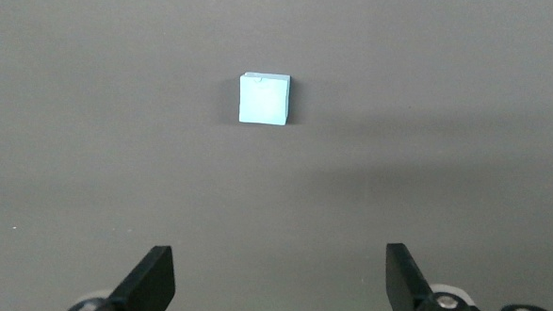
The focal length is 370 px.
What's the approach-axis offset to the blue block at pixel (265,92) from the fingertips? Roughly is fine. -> 0.31 m
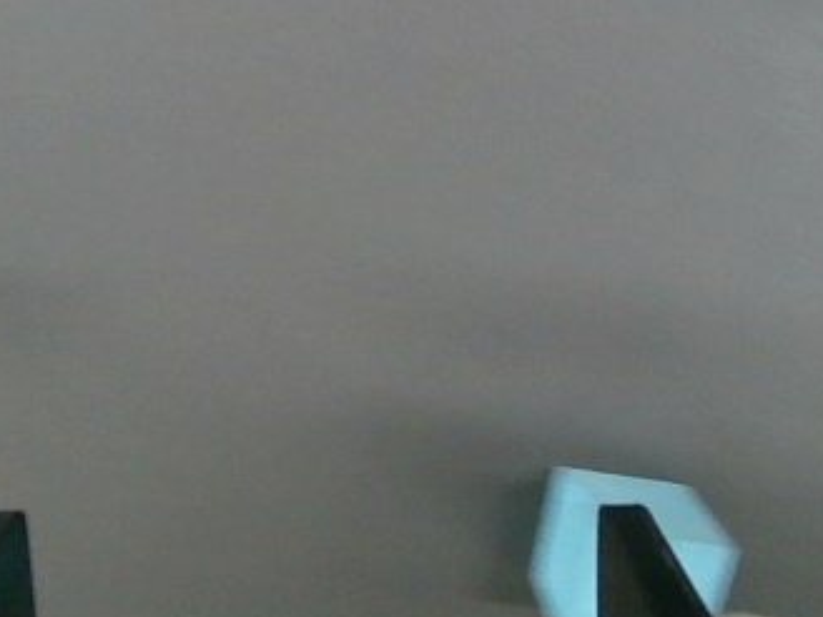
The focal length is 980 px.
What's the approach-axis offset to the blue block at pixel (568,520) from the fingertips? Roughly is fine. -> 0.28 m
